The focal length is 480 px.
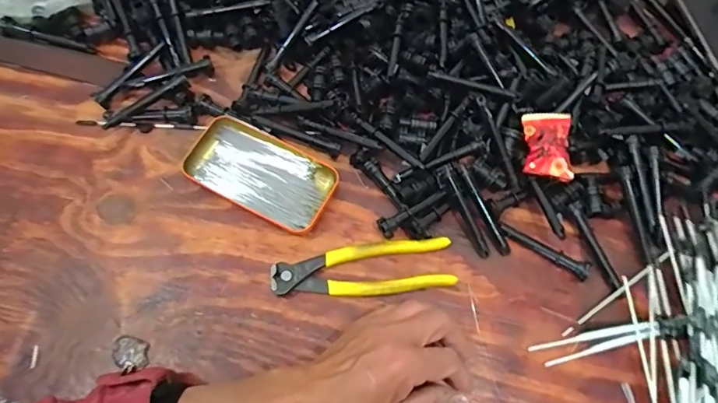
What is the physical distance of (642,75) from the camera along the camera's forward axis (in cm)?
52.7

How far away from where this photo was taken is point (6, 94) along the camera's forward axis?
538mm

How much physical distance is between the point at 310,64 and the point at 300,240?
0.202 meters

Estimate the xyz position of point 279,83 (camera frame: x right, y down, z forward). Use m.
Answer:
(-0.085, -0.126, 0.511)

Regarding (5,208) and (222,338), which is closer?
(222,338)

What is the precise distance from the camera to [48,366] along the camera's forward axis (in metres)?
0.420

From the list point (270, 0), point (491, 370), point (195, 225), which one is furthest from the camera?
point (270, 0)

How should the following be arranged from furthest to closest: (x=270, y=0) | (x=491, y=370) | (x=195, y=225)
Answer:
(x=270, y=0)
(x=195, y=225)
(x=491, y=370)

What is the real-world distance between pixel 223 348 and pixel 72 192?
0.227 m

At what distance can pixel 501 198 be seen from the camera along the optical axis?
18.52 inches

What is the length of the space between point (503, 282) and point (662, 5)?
415 millimetres

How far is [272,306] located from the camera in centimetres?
43.8

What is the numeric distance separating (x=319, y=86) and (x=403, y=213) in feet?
0.551

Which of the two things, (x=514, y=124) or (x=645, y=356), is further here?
(x=514, y=124)

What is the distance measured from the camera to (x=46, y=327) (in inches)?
17.03

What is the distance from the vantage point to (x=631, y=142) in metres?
0.474

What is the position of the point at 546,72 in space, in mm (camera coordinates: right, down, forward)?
(198, -136, 506)

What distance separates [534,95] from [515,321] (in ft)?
0.757

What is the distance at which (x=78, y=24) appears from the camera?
21.57 inches

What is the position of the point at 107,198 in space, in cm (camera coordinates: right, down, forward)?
(-25.2, -0.3, 48.1)

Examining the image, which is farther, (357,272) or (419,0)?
(419,0)

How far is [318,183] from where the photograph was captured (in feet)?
1.577

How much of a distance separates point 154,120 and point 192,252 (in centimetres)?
15.7
